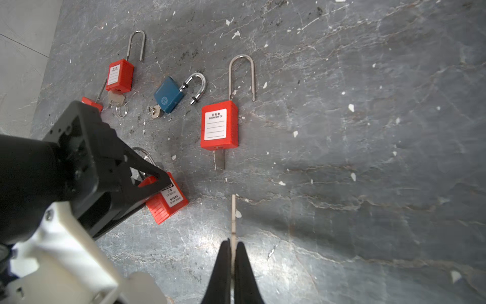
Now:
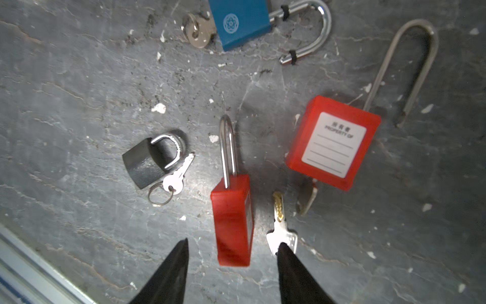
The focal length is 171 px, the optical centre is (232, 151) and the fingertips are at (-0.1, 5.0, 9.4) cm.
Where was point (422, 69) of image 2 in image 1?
[251, 71]
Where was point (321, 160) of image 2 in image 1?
[213, 134]
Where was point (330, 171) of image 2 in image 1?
[218, 137]
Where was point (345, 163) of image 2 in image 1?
[224, 129]
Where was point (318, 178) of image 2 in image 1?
[215, 145]
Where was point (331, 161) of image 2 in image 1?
[217, 132]
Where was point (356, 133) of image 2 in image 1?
[222, 113]
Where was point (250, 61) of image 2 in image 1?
[181, 111]
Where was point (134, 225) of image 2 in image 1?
[143, 237]
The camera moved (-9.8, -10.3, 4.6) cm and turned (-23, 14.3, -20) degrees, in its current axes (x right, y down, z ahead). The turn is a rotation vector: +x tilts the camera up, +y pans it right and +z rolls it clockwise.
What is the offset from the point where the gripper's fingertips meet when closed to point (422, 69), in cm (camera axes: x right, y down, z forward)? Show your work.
In image 1: (251, 71)
Lens distortion: small
With the camera's turn undone = (251, 71) rotated by (23, -14.3, 20) degrees = (257, -26)
Shift in x = 257 - 422 = -165 px
Pixels from centre = 257 - 232 = 25 px
Depth = (focal length × move right - pixels from centre × move ahead) / shift = (171 × (-9.8) - 25 × 4.6) / (-165) = (-1675.8 - 115) / (-165) = -1790.8 / (-165) = 10.9 cm
Right of the camera ≈ 12.1 cm
Down from the camera ≈ -4.9 cm
From the fingertips = (right, down, depth) - fingertips = (12.1, -4.9, 10.9) - (-0.1, 5.0, 9.4) = (12.2, -9.9, 1.5) cm
Would the fingertips close on that exact spot? no
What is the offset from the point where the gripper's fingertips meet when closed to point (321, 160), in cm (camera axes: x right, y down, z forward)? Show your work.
In image 1: (213, 134)
Lens distortion: small
With the camera's turn undone = (213, 134) rotated by (23, -14.3, 20) degrees = (184, 39)
Shift in x = 184 - 321 = -137 px
Pixels from centre = 184 - 232 = -48 px
Depth = (focal length × move right - pixels from centre × move ahead) / shift = (171 × (-9.8) - (-48) × 4.6) / (-137) = (-1675.8 - (-220.8)) / (-137) = -1455 / (-137) = 10.6 cm
Right of the camera = (x - centre x) × depth / focal length = (321 - 232) × 10.6 / 171 = 5.5 cm
Down from the camera = (y - centre y) × depth / focal length = (160 - 151) × 10.6 / 171 = 0.6 cm
From the fingertips = (right, down, depth) - fingertips = (5.5, 0.6, 10.6) - (-0.1, 5.0, 9.4) = (5.6, -4.4, 1.2) cm
Would the fingertips close on that exact spot? no
